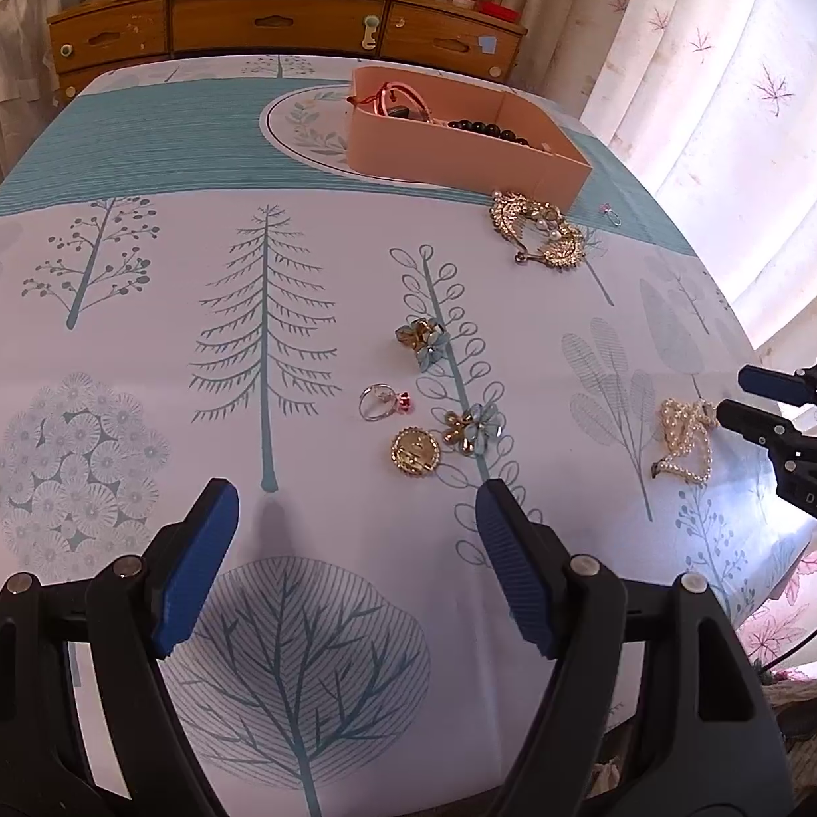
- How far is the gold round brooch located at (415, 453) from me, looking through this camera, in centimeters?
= 15.1
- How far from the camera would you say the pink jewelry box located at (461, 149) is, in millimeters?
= 231
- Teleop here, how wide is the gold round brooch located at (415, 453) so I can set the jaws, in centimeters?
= 2.0
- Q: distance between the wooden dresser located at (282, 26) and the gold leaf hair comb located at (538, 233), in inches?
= 32.9
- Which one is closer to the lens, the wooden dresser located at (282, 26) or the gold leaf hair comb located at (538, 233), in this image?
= gold leaf hair comb
